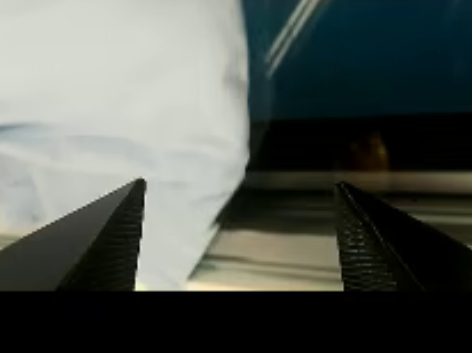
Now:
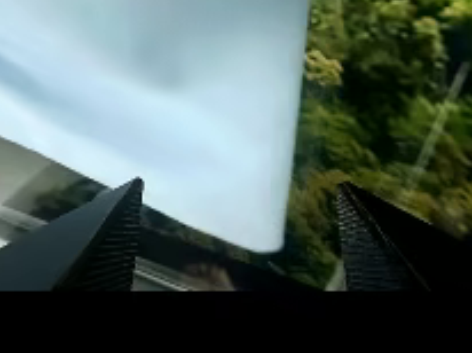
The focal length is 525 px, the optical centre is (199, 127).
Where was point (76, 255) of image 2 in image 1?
on the gripper
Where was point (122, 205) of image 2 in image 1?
on the gripper
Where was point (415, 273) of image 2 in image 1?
on the gripper
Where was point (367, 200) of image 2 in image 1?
on the gripper
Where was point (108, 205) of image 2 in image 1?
on the gripper
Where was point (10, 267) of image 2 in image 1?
on the gripper
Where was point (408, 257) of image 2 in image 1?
on the gripper
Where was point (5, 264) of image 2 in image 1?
on the gripper
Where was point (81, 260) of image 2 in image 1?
on the gripper
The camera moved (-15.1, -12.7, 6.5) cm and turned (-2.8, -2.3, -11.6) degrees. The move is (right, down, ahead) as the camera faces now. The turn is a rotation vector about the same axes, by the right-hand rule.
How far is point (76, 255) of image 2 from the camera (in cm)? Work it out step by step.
Same point in image 1: it moves with the camera, so can't triangulate
Estimated depth ≈ 12.2 cm
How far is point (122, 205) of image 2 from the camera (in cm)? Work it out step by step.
Same point in image 1: it moves with the camera, so can't triangulate
Estimated depth ≈ 15.0 cm
